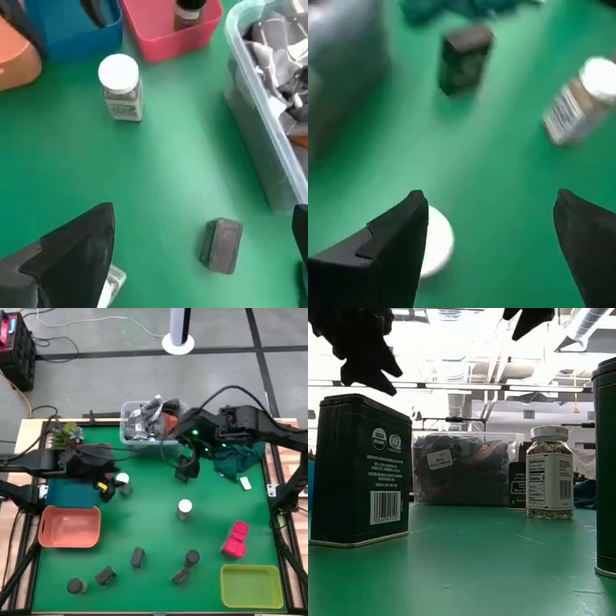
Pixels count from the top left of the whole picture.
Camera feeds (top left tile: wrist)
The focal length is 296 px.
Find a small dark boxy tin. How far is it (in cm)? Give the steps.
Location: (223, 245)
Edge pixels: (214, 272), (226, 218)
Size in pixels = sqrt((226 - 214)**2 + (272 - 218)**2) = 55 px
Actual size ~ 5.8 cm
Depth = focal length * actual size / size in pixels = 296 * 5.8 / 55 = 31.2 cm
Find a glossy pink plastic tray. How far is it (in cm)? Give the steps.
Location: (170, 41)
Edge pixels: (131, 31), (214, 31)
Size in pixels = 214 - 131 = 83 px
Actual size ~ 12.3 cm
Depth = focal length * actual size / size in pixels = 296 * 12.3 / 83 = 43.9 cm
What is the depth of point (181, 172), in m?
0.426
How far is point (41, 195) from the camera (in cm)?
40.9
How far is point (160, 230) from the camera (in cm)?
40.5
